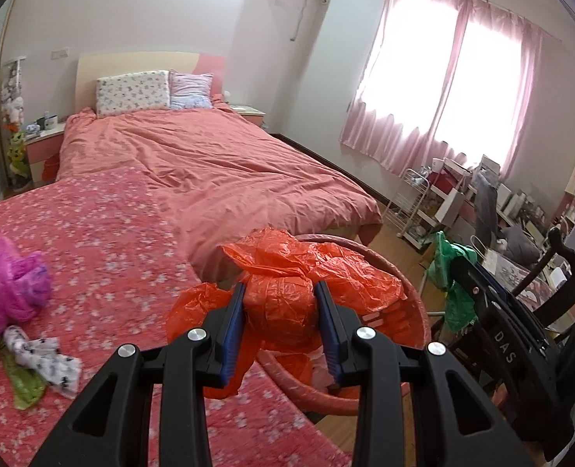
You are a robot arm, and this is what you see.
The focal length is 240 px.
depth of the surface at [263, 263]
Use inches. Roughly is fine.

around 5 inches

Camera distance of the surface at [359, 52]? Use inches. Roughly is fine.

around 81 inches

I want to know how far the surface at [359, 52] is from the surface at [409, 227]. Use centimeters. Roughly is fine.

around 199 centimeters

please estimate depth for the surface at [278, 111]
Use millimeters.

around 2991 millimeters

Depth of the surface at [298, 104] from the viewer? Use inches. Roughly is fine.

around 112 inches

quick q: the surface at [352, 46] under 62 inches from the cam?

no

